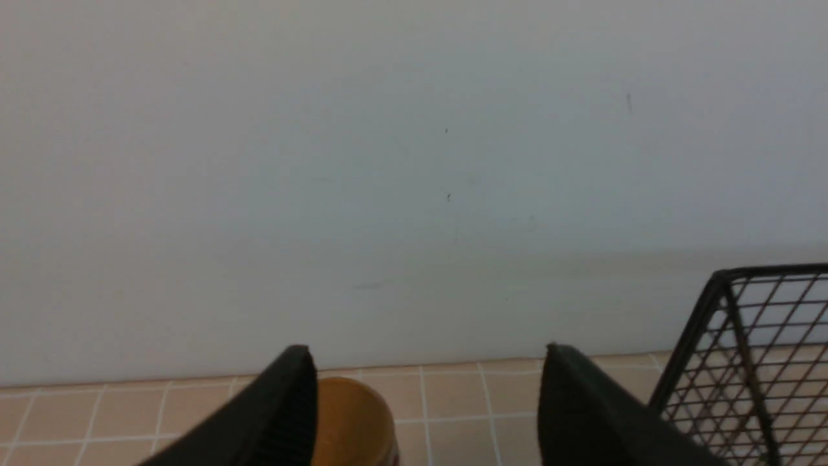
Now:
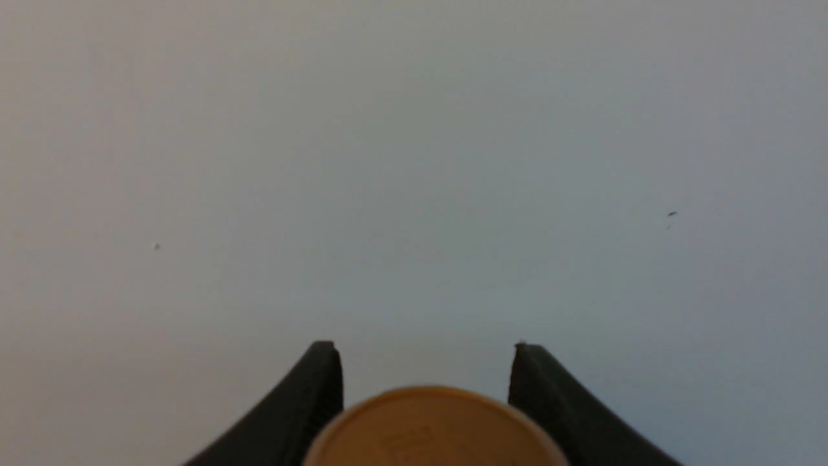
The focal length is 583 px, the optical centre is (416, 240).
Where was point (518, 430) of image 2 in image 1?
on the gripper
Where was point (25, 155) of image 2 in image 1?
out of view
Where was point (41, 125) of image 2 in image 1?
out of view
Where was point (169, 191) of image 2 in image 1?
out of view
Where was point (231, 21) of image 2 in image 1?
out of view
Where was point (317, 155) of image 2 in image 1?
out of view
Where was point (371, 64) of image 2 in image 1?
out of view
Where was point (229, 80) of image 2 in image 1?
out of view
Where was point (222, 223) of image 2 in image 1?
out of view
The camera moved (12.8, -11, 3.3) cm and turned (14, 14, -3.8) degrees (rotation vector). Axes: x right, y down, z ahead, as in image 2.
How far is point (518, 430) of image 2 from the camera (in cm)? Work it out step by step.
Match in image 1: it moves with the camera, so can't triangulate
Depth ≈ 9.0 cm
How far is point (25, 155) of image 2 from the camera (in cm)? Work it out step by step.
Match in image 1: out of view, so can't triangulate
Depth ≈ 22.3 cm
